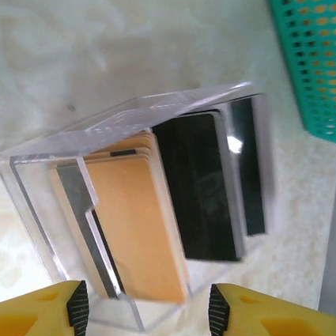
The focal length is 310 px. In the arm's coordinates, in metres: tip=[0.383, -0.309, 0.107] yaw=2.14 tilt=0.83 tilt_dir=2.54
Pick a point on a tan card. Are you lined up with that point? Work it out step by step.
Tan card: at (139, 228)
Where the gripper would land if lowered vertically: (22, 231)
Offset right in the picture ≈ 0.038 m
Offset up in the picture ≈ 0.003 m
Picture right, in the arm's axes = (cos(yaw), sin(yaw)) = (cos(2.14), sin(2.14)) = (-0.539, 0.842)
Picture up, in the arm's axes = (-sin(yaw), cos(yaw)) = (-0.842, -0.539)
Move = offset right * picture right + offset up * picture up = 0.038 * (-0.539, 0.842) + 0.003 * (-0.842, -0.539) = (-0.023, 0.030) m
New position = tip + move = (0.383, -0.309) + (-0.023, 0.030) = (0.360, -0.279) m
Distance to move = sqrt((-0.023)^2 + 0.030^2) = 0.038 m
Lined up (within 0.02 m)? 0.038 >= 0.02, so no
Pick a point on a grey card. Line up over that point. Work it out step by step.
Grey card: at (73, 189)
Where the gripper would land if lowered vertically: (22, 231)
Offset right in the picture ≈ 0.019 m
Offset up in the picture ≈ 0.021 m
Picture right, in the arm's axes = (cos(yaw), sin(yaw)) = (cos(2.14), sin(2.14)) = (-0.539, 0.842)
Picture up, in the arm's axes = (-sin(yaw), cos(yaw)) = (-0.842, -0.539)
Move = offset right * picture right + offset up * picture up = 0.019 * (-0.539, 0.842) + 0.021 * (-0.842, -0.539) = (-0.028, 0.005) m
New position = tip + move = (0.383, -0.309) + (-0.028, 0.005) = (0.355, -0.304) m
Distance to move = sqrt((-0.028)^2 + 0.005^2) = 0.028 m
Lined up before the move (within 0.02 m)? 0.028 >= 0.02, so no
